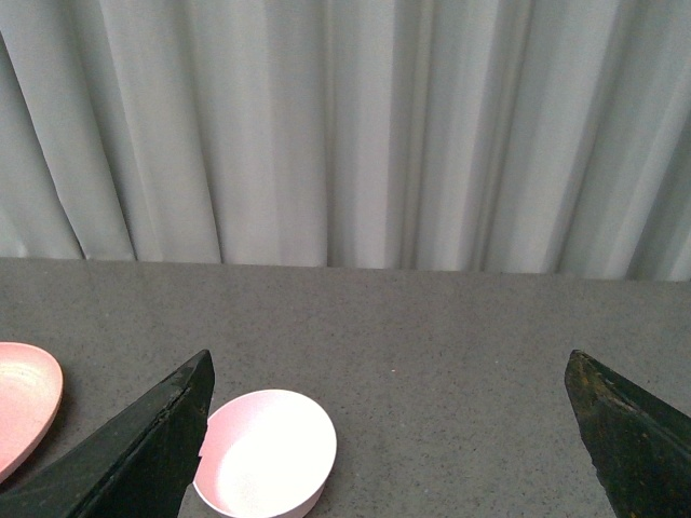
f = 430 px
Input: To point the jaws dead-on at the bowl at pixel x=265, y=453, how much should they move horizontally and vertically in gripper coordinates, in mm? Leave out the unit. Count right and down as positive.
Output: [-86, 293]
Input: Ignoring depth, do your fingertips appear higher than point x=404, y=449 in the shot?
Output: yes
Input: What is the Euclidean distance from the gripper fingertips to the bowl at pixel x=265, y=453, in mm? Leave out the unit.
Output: 359
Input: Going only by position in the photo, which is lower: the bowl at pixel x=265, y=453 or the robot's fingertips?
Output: the bowl at pixel x=265, y=453
